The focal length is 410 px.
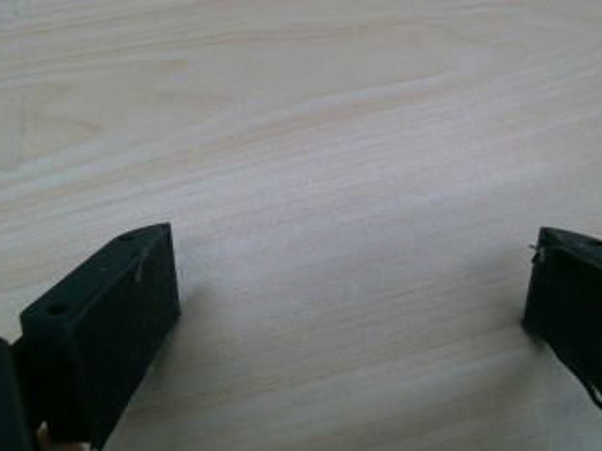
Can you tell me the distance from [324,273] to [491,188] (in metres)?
0.05

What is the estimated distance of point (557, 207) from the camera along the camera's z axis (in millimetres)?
111

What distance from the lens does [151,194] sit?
0.387 feet

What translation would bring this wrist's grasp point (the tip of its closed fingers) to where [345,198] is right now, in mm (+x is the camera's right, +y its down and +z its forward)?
(-1, -15, 2)

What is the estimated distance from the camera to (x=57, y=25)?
0.15 metres

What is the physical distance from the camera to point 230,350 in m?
0.10

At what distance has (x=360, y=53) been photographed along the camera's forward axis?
14.2 cm

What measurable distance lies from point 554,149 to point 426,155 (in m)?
0.04

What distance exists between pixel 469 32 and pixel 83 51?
0.14 metres

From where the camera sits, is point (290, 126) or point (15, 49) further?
point (15, 49)

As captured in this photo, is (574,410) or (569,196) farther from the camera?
(569,196)

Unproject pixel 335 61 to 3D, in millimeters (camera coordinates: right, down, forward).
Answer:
(12, -57, 141)

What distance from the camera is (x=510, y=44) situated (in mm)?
143

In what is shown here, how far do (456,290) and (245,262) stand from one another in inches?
2.13

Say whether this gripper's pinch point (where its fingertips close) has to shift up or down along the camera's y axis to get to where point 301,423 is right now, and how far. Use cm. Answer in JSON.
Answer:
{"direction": "down", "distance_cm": 3.6}

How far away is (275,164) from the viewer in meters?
0.12

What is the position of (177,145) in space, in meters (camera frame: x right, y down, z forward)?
(-0.038, -0.024, 0.126)

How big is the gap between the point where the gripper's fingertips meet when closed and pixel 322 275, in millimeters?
13

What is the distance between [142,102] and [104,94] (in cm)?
1.4

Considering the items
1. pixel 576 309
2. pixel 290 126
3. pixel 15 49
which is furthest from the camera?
pixel 15 49

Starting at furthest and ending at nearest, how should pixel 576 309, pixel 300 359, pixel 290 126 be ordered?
pixel 290 126
pixel 300 359
pixel 576 309

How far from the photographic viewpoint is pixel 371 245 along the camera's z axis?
0.354 ft

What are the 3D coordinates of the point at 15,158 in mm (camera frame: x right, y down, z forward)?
(-86, -20, 125)

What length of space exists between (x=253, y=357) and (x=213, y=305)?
0.02 metres

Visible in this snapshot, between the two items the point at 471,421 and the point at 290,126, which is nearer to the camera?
the point at 471,421

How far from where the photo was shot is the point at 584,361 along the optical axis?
0.07m

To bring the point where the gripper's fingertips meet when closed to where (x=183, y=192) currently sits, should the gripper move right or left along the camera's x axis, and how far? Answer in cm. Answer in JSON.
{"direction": "left", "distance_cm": 4.7}
